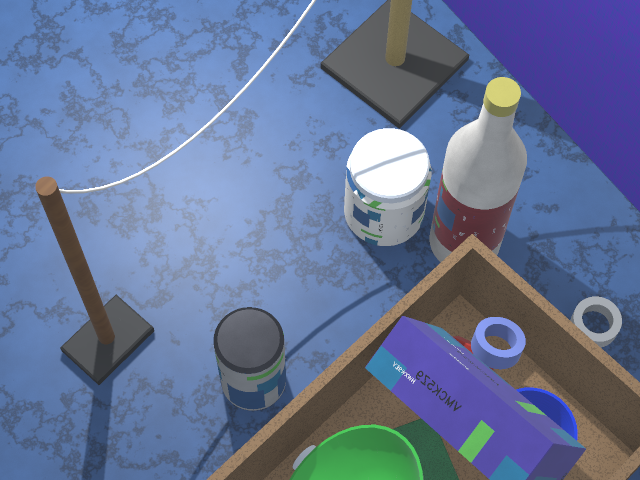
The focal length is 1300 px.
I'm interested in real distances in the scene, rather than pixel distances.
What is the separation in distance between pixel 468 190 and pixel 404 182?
96 millimetres

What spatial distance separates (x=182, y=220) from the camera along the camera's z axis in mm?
1392

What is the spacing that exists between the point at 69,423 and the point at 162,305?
6.06 inches

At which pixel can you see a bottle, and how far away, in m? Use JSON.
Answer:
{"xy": [480, 175], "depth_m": 1.188}

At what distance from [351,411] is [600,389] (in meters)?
0.246

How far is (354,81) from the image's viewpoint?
1449 millimetres

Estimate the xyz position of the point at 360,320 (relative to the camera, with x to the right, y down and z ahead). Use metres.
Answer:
(0.042, 0.083, 1.345)

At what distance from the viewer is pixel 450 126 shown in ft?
4.734

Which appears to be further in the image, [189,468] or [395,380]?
[189,468]

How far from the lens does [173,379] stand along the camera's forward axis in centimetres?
131.6

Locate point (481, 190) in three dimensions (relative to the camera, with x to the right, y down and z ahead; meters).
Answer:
(0.149, -0.046, 1.199)

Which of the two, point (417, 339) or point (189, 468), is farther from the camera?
point (189, 468)

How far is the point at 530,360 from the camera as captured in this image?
1325 mm

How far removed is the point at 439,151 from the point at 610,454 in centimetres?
37.6

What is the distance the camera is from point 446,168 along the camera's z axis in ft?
4.008

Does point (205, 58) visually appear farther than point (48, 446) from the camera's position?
Yes

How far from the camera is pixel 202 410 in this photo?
130.3 centimetres

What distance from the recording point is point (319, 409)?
1.241 m
